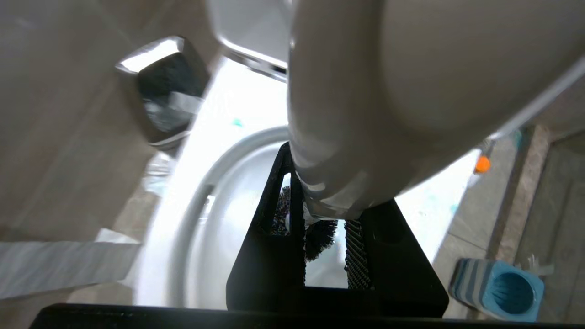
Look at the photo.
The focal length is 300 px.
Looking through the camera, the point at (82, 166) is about twenty-six inches away.
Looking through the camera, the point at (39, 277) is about twenty-two inches away.
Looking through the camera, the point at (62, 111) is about twenty-two inches away.
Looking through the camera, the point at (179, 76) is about twenty-seven inches away.
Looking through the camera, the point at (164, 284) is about fifteen inches away.
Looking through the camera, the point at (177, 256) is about sixteen inches away.
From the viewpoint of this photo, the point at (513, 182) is thirty inches away.
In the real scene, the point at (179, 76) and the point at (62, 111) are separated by nine inches, point to point.
